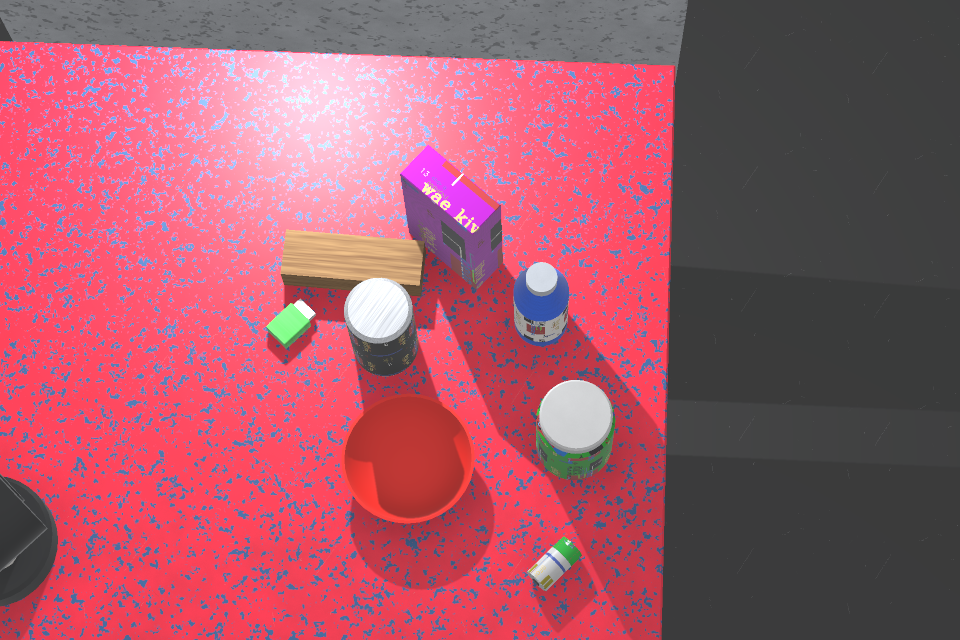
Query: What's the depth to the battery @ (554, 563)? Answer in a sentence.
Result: The depth is 2.1 metres.
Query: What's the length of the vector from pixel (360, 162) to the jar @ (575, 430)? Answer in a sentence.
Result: It comes to 0.4 metres.
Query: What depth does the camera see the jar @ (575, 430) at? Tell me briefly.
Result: Depth: 2.1 metres.
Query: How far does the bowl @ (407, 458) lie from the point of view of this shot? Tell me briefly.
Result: Looks like 2.2 metres.
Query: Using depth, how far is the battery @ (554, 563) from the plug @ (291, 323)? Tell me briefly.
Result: Roughly 0.4 metres.
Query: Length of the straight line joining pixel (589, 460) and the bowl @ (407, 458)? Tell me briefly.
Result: ~0.2 metres
